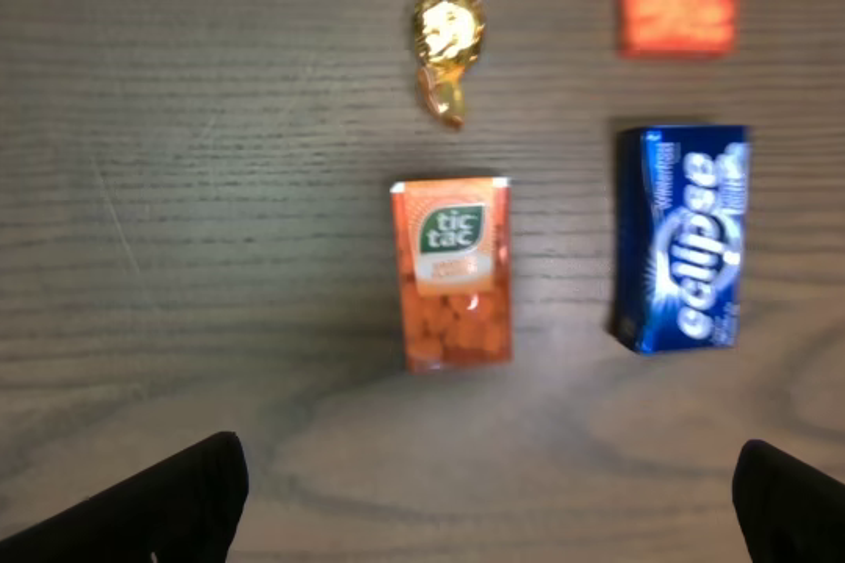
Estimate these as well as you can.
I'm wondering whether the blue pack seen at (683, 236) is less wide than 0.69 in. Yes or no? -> No.
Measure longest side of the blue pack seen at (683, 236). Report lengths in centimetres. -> Approximately 7.5 cm.
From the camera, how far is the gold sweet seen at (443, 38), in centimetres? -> About 15.8 cm.
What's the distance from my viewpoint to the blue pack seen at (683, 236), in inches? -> That's 6.6 in.
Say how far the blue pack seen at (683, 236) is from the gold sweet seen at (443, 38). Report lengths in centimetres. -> I'd say 10.0 cm.
